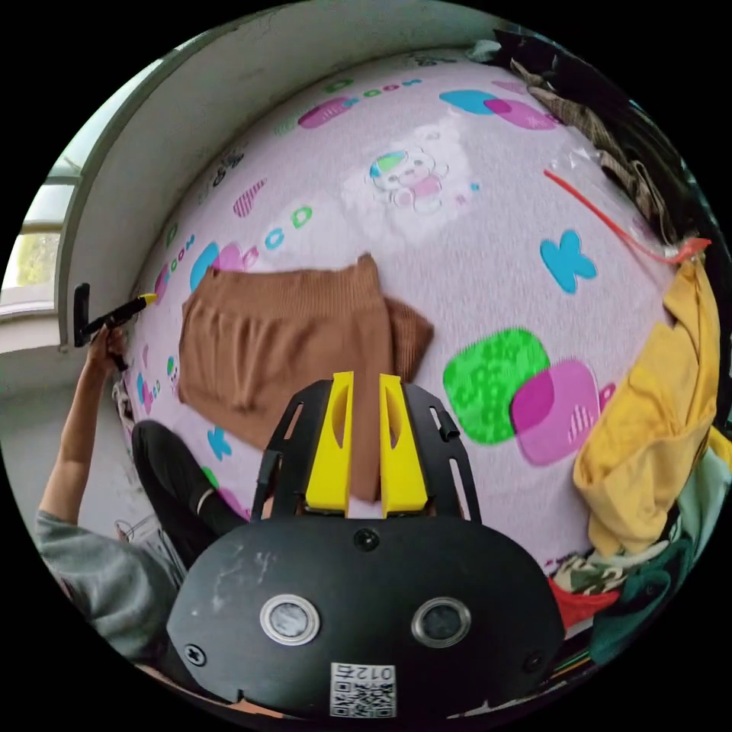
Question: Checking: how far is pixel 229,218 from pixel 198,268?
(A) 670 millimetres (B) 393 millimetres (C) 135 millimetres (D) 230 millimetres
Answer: C

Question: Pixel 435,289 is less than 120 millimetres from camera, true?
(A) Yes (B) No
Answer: B

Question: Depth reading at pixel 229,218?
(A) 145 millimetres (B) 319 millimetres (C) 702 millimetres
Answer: B

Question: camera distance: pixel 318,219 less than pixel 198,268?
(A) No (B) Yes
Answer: B

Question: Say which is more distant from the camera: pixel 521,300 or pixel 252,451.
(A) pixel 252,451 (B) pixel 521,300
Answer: A

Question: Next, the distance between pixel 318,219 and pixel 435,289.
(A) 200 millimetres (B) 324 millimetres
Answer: A

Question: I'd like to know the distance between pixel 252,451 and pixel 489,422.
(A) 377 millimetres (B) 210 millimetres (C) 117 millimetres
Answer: A

